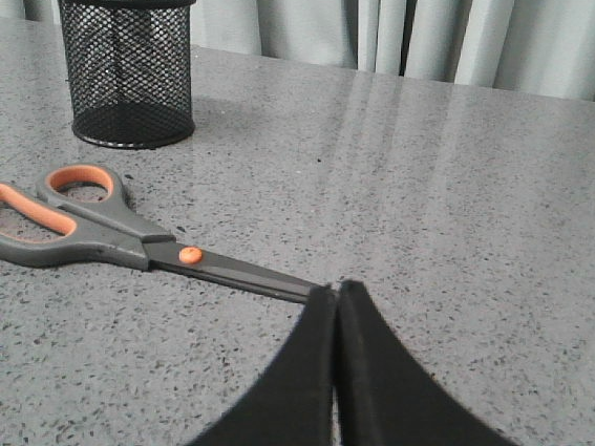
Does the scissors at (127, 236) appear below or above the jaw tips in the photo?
Above.
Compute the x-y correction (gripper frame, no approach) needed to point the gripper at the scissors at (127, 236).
Left 9.9 centimetres, then down 3.8 centimetres.
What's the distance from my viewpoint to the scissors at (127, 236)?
24.3 centimetres.
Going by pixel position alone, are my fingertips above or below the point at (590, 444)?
Above.
